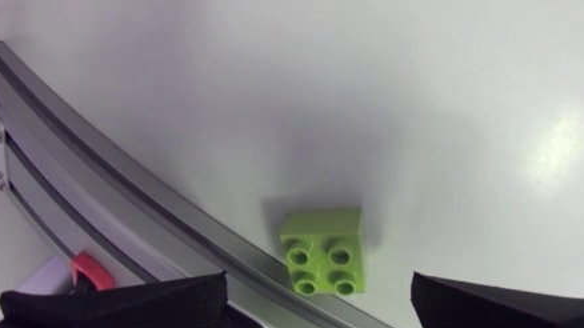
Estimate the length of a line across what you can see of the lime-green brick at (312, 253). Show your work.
Actual size ~ 3.0 cm
Edges: (283, 256), (361, 250)
Size in pixels = sqrt((361 - 283)**2 + (256 - 250)**2) = 78 px
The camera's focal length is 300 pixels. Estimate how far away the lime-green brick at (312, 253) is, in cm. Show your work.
Distance = focal length * actual size / size in pixels = 300 * 3.0 / 78 = 11.5 cm
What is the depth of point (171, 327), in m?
0.064
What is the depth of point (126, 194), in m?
0.119
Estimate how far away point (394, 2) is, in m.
0.086
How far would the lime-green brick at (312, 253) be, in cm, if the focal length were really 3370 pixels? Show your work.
Distance = focal length * actual size / size in pixels = 3370 * 3.0 / 78 = 129.6 cm
